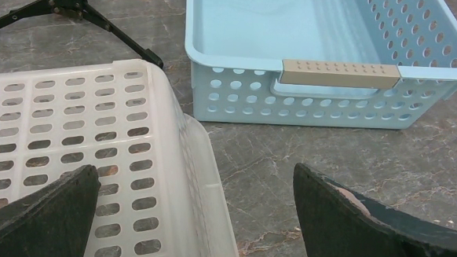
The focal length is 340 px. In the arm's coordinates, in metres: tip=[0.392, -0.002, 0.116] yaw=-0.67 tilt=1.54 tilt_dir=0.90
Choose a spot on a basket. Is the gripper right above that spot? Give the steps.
Basket: pixel (329, 45)
Spot straight below the gripper: (194, 179)
Error right in the image ≈ 0.145 m
Error up in the image ≈ 0.213 m
Image right, in the arm's axes = (cos(yaw), sin(yaw)) = (cos(-0.67), sin(-0.67)) = (0.784, -0.621)
Image up, in the arm's axes = (-sin(yaw), cos(yaw)) = (0.621, 0.784)
Move = error right · image right + error up · image up = 0.145 · (0.784, -0.621) + 0.213 · (0.621, 0.784) = (0.246, 0.077) m
Goal = tip + move = (0.392, -0.002) + (0.246, 0.077) = (0.638, 0.075) m
Distance to move = √(0.246² + 0.077²) = 0.258 m
Lined up (within 0.02 m)? 0.258 ≥ 0.02, so no
